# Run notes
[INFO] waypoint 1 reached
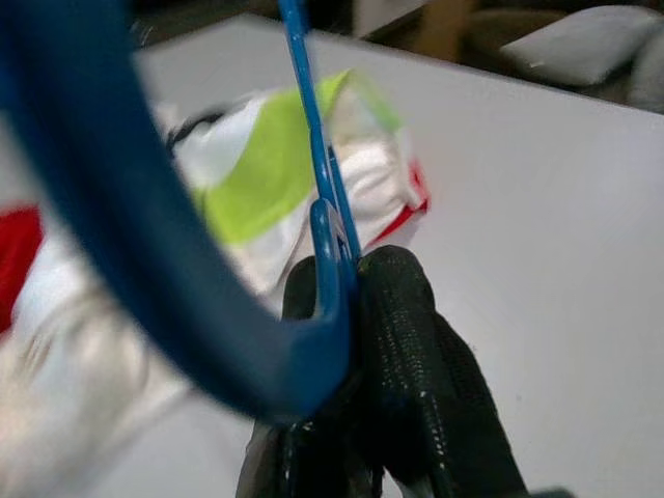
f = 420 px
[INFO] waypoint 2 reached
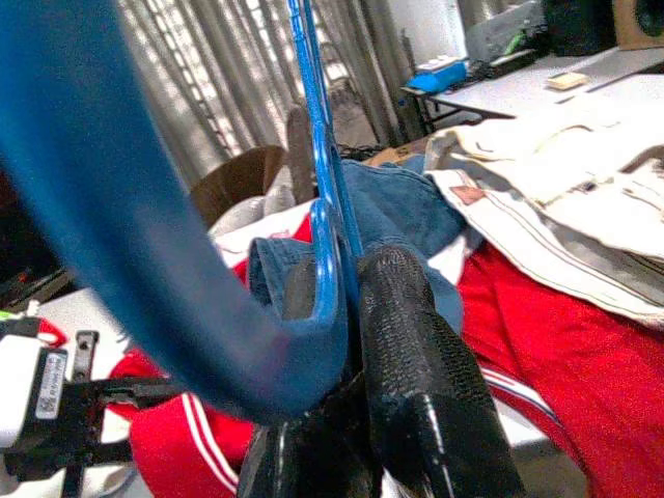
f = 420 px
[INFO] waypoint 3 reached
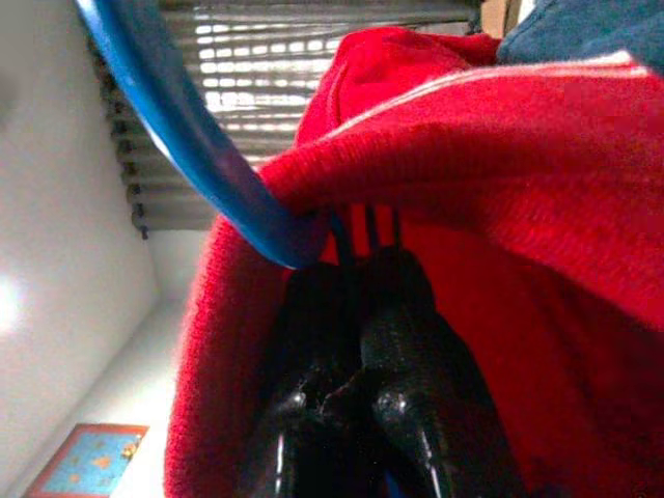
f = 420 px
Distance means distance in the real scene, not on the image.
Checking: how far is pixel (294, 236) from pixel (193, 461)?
Roughly 0.040 metres
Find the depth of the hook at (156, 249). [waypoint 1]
Roughly 0.042 metres
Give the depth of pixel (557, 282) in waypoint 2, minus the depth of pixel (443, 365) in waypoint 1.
0.240 metres
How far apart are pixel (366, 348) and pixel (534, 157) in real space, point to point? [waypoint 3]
Roughly 0.038 metres
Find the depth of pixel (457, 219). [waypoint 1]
Roughly 0.336 metres
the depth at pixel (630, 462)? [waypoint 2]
Roughly 0.209 metres
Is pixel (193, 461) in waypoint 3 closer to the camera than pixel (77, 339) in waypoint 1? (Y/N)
Y
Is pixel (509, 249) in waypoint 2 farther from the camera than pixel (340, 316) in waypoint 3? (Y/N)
Y
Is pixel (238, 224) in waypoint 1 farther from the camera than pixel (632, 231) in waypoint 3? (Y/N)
Y
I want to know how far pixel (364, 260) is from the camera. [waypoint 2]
Roughly 0.084 metres
